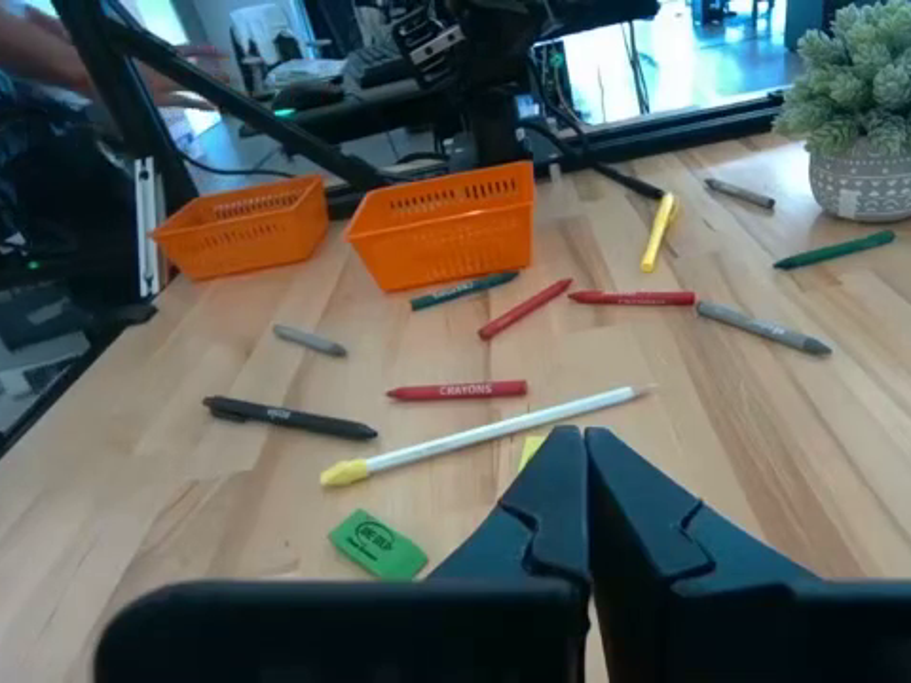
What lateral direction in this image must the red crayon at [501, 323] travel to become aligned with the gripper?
right
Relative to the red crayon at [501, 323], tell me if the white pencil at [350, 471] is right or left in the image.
left
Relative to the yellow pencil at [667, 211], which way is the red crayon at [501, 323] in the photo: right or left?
left
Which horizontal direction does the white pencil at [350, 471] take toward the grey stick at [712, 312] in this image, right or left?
right
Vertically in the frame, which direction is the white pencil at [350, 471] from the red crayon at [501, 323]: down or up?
down
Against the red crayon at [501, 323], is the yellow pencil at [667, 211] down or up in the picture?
up
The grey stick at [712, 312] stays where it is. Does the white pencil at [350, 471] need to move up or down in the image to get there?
up
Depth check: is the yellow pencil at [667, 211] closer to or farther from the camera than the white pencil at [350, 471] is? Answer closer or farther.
farther
